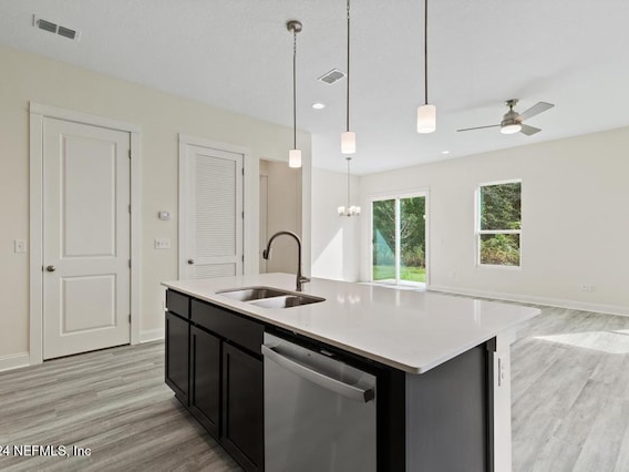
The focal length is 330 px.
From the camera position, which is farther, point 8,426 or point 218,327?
point 8,426

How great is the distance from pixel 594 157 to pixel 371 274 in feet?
16.3

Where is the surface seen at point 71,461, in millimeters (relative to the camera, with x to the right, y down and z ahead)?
(-1266, 1175, 1768)

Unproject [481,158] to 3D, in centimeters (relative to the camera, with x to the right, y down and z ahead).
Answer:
(324, -149, 642)

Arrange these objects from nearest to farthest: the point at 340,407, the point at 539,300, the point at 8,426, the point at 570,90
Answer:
1. the point at 340,407
2. the point at 8,426
3. the point at 570,90
4. the point at 539,300

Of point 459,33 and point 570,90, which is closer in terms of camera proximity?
point 459,33

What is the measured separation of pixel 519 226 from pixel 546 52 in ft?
12.4

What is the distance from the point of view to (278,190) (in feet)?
19.1

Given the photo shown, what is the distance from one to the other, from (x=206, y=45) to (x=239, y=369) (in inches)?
105

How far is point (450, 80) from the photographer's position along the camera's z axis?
11.3 ft

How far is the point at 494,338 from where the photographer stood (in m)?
1.25

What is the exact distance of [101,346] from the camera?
342cm

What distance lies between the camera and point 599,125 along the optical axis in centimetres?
476

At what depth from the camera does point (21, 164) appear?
9.89ft

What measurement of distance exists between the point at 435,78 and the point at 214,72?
2247mm

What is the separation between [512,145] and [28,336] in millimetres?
7157

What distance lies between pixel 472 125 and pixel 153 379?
5.02 metres

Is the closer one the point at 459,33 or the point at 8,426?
the point at 8,426

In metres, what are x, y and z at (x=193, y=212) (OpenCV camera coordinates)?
(-1.45, -0.28, 4.05)

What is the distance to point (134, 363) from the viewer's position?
10.1 feet

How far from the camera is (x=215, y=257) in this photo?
4233 millimetres

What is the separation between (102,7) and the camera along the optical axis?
7.95 feet

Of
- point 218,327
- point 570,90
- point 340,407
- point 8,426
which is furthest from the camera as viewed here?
point 570,90
